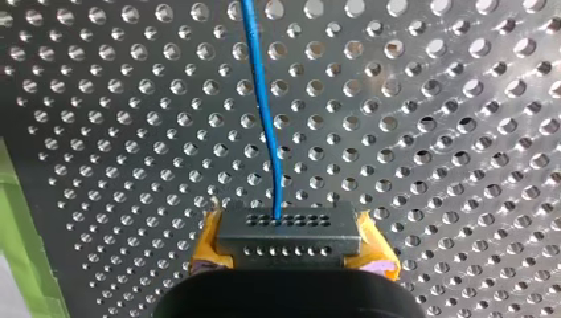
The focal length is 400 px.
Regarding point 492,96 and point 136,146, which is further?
point 136,146

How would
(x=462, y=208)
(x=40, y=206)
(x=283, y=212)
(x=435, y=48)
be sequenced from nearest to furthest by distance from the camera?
(x=283, y=212)
(x=435, y=48)
(x=462, y=208)
(x=40, y=206)

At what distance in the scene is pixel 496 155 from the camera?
0.735 feet

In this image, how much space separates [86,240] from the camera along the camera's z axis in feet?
1.024

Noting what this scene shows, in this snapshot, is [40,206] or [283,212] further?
[40,206]

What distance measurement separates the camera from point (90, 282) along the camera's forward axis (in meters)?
0.335

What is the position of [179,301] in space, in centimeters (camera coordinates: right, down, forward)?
(-2.0, 2.6, 7.8)

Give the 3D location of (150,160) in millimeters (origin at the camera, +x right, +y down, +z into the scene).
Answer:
(-88, -6, 265)

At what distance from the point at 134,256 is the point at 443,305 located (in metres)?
0.231

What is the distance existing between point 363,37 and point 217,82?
83 millimetres

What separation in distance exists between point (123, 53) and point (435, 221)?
0.690 ft

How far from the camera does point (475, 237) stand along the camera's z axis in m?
0.247

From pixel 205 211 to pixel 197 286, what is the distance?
198mm

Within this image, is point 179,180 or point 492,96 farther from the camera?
point 179,180

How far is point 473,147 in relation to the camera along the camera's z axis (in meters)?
0.219

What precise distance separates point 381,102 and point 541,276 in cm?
15.7

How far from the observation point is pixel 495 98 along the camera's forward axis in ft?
0.670

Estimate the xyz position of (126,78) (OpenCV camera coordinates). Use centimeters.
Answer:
(-9.2, -5.4, 23.6)

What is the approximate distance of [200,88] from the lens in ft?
0.756

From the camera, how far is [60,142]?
26.8 cm

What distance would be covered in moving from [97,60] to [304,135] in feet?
0.423

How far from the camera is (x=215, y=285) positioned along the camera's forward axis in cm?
8.1

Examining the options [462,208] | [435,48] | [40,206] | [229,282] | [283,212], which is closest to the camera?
[229,282]
